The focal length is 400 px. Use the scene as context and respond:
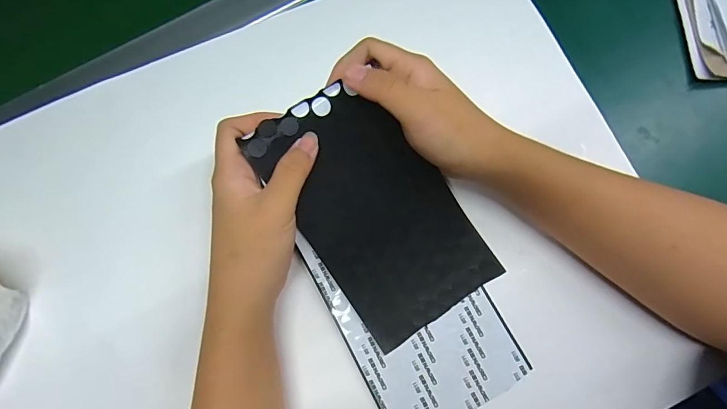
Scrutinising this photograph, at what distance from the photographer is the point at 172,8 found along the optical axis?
106.5 cm

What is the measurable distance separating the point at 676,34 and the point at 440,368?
314 millimetres

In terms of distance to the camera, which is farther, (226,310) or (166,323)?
(166,323)

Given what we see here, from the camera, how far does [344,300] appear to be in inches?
10.86

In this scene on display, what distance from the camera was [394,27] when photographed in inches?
14.78

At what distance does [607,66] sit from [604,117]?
4.4 centimetres

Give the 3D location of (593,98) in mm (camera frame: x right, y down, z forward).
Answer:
(174, -80, 305)

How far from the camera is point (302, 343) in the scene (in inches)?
10.78

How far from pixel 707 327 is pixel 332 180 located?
24.7 cm

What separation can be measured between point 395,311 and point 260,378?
0.095 meters

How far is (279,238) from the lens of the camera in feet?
0.774

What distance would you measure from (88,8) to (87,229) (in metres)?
0.903

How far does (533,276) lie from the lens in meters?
0.280

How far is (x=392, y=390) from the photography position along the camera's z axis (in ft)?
0.871

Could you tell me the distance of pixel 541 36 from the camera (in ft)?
1.055

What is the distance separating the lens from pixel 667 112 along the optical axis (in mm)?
304

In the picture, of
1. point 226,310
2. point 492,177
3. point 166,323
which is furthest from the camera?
point 166,323

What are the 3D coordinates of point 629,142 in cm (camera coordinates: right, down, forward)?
(19.7, -4.6, 30.0)

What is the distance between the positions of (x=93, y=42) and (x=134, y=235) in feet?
2.871

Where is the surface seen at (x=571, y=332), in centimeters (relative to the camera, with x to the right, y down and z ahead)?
(14.0, 8.6, 27.1)

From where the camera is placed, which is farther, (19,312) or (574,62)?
(574,62)

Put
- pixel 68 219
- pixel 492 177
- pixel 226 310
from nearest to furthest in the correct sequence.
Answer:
pixel 226 310 < pixel 492 177 < pixel 68 219

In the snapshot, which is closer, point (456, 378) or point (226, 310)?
point (226, 310)
